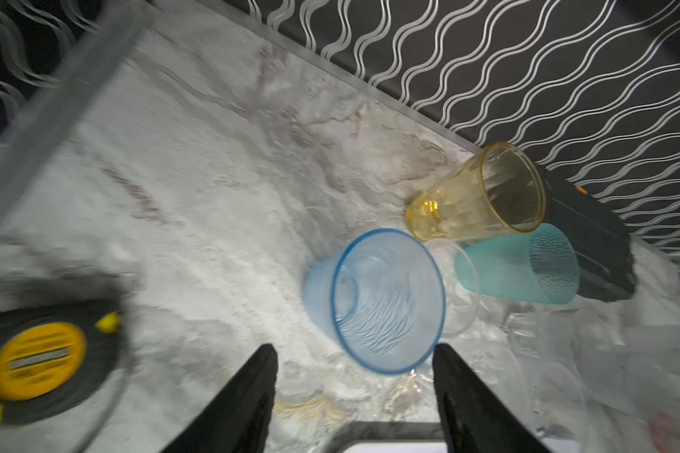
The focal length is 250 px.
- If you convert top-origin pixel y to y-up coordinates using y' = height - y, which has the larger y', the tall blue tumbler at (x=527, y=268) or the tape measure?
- The tall blue tumbler
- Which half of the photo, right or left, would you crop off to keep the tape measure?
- Right
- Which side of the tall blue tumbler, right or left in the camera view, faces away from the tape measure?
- Right
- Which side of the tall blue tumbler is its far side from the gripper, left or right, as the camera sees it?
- Right
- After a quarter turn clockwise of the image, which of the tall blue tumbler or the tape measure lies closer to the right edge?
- The tall blue tumbler
